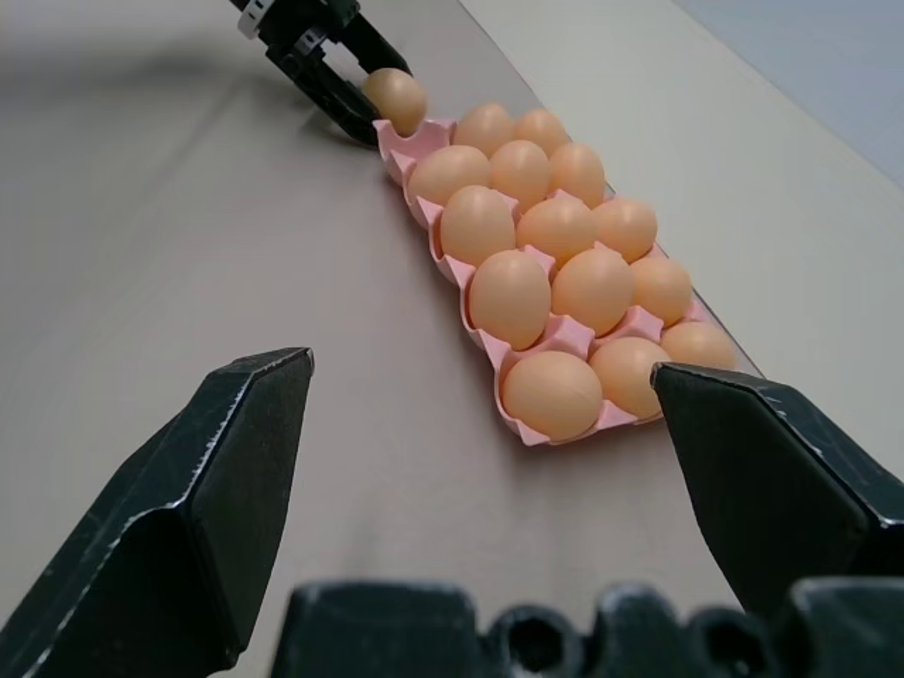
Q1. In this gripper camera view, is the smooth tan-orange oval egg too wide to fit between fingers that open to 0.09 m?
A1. no

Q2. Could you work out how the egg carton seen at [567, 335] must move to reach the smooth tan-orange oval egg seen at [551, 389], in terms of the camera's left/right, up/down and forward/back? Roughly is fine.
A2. 0.01 m to the left, 0.02 m down, 0.03 m back

